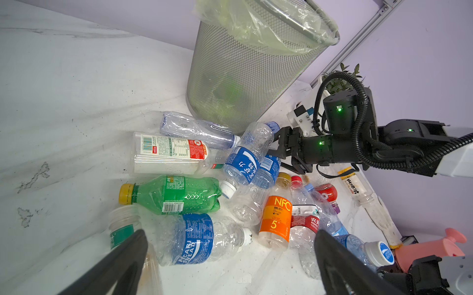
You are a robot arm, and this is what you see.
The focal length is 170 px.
Turn this picture upside down. Is the NFC bottle at (275, 219) then on the left or right of the flat-sided bottle at (166, 153)?
A) left
B) right
A
If the Pocari Sweat bottle at (194, 240) is pushed straight away from the NFC bottle at (275, 219), which way does the Pocari Sweat bottle at (194, 240) slide in the image, right or left?
A) left
B) right
A
If the left side of the image is trimmed away right up to the gripper, is the soda bottle at (176, 195) removed?
A) no
B) yes
B
